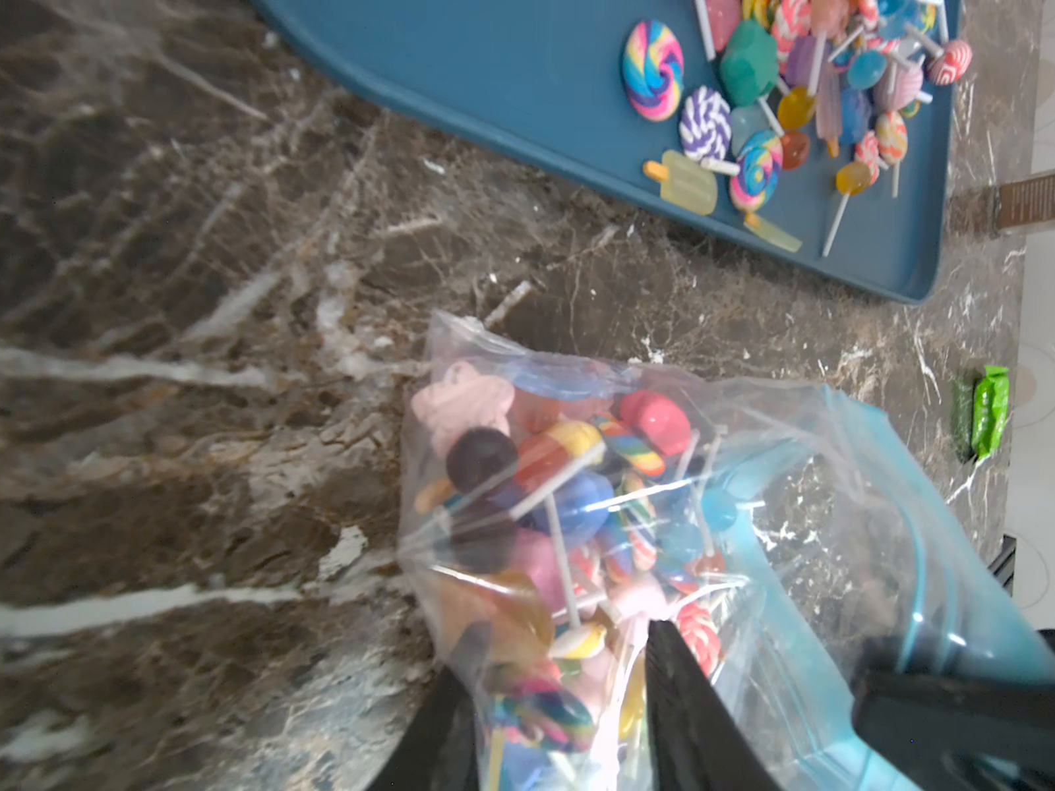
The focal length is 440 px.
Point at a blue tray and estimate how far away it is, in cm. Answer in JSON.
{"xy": [506, 72], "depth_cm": 11.5}
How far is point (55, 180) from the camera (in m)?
0.07
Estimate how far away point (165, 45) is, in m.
0.08
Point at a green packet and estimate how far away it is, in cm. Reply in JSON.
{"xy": [994, 385], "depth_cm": 39.5}
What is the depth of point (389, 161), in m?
0.10
